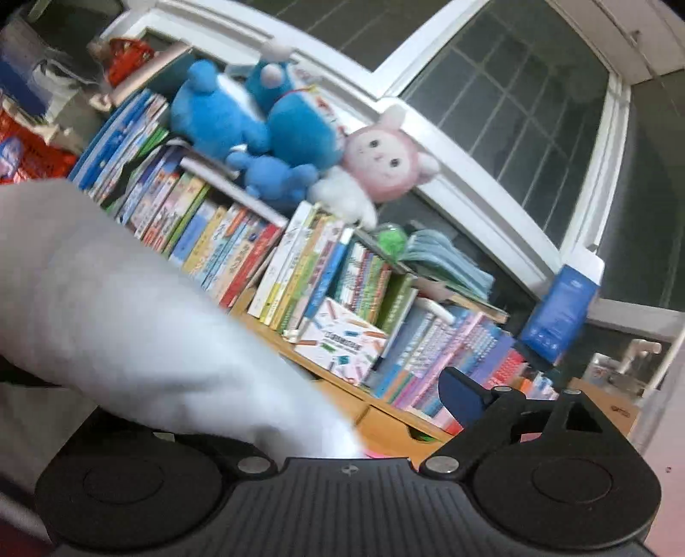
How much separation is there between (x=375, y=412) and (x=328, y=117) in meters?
0.463

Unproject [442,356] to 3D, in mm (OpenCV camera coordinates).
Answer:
(156, 102, 523)

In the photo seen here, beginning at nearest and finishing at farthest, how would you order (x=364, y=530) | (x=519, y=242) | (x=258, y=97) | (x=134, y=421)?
(x=364, y=530), (x=134, y=421), (x=258, y=97), (x=519, y=242)

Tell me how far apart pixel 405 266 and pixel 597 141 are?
3.054 ft

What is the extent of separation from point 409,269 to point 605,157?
2.868 ft

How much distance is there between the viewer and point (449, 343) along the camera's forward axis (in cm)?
52.6

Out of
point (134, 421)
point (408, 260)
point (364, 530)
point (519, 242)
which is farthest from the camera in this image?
point (519, 242)

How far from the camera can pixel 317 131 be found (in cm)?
44.8

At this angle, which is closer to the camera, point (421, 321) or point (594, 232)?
point (421, 321)

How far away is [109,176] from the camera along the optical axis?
0.352 meters

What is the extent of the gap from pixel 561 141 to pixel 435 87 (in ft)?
1.594

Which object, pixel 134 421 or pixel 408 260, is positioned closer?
pixel 134 421

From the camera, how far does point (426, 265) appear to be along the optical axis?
571mm

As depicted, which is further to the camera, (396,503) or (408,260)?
(408,260)

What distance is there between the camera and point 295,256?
19.67 inches

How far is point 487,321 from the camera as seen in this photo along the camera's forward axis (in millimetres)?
552

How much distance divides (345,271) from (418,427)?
0.282m

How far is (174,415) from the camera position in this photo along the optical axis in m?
0.063

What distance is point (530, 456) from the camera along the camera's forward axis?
0.179 feet

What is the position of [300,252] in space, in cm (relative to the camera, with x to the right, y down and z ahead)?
(-7.7, -6.9, 50.2)

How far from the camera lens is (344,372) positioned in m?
0.465

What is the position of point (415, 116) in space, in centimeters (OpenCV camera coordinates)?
(14.3, -38.6, 60.8)

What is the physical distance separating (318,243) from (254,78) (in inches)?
12.08
